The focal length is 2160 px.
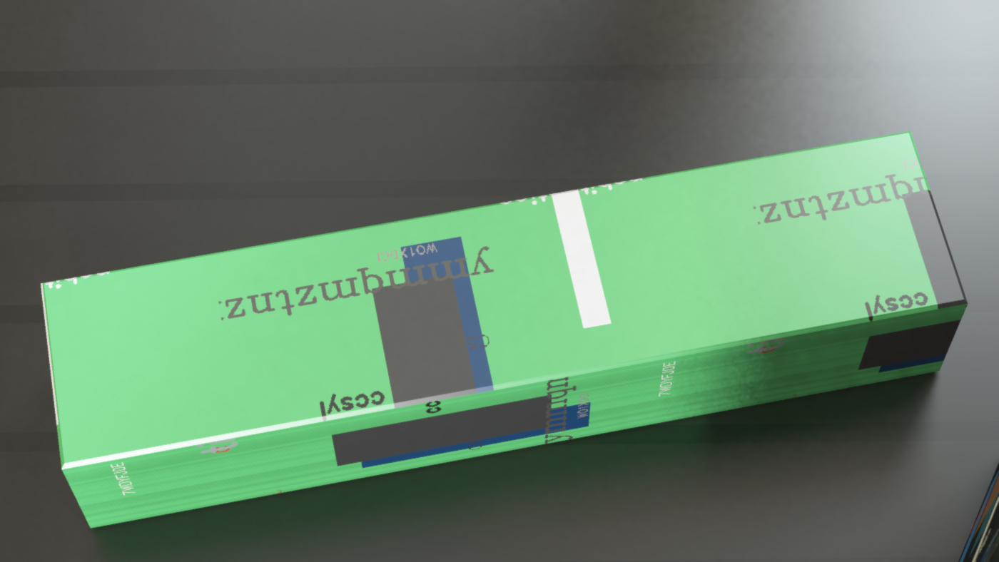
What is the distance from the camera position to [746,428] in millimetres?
491

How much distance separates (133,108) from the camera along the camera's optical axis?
531mm

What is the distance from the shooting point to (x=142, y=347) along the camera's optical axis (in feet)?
1.51

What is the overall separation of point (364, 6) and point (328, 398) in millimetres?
130

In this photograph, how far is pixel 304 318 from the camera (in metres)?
0.46

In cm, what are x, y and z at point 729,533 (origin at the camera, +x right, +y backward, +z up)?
(5.1, -48.0, -5.6)

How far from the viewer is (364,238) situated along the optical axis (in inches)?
18.62

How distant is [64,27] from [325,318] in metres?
0.13

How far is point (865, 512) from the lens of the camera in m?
0.48

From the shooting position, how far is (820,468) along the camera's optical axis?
487 millimetres

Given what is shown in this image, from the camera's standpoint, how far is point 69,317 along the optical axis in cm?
46.4

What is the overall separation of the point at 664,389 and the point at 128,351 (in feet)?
0.38

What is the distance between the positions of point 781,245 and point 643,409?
48 mm

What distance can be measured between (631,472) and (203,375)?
0.10 metres

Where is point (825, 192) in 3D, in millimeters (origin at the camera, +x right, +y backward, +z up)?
(72, -478, 20)

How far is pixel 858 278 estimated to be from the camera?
0.47m

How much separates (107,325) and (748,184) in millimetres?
144

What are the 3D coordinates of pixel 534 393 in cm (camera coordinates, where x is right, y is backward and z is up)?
(0.7, -46.3, -2.4)
